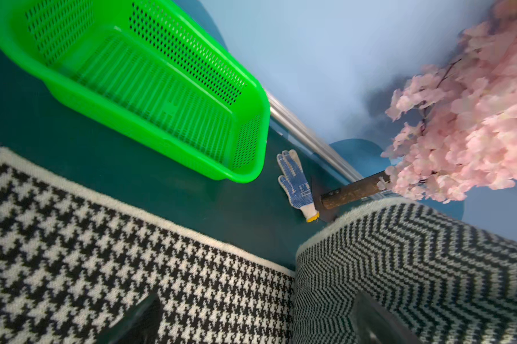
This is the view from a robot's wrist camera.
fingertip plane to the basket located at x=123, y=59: 0.352 meters
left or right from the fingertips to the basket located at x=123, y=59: Left
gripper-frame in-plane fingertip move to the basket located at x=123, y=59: 0.247 meters left; 0.120 meters up
